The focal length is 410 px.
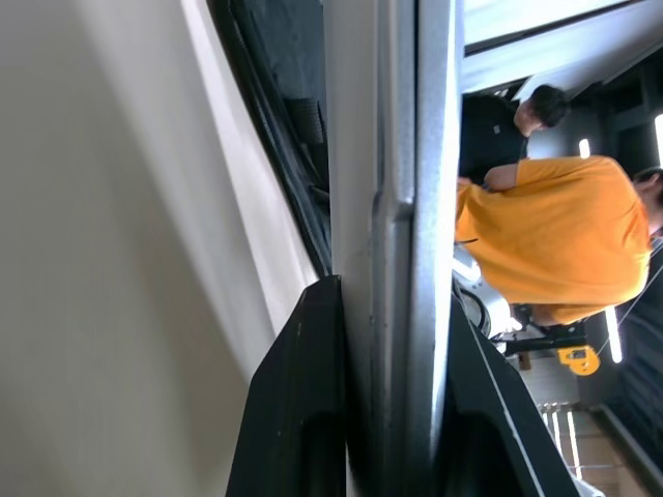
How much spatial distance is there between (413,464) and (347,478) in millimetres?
15

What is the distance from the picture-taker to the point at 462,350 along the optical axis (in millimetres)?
66

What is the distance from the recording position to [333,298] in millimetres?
76

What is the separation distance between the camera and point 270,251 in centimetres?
30.7

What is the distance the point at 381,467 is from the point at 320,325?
2.4 cm

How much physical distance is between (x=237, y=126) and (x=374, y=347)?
0.890 feet

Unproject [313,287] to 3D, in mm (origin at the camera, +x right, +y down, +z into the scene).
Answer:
(-4, 8, 80)

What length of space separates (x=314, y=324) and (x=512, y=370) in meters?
0.03

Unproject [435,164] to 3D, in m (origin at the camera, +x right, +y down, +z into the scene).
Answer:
(0.014, -0.012, 0.056)

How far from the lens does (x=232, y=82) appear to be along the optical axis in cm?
30.2

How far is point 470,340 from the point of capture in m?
0.07

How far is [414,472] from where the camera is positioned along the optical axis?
6.1cm

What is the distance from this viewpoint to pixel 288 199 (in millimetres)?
374

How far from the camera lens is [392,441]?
6.0cm

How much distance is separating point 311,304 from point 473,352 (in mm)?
29

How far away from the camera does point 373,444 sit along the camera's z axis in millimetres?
62

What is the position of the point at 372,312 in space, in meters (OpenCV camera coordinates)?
(0.006, 0.009, 0.058)
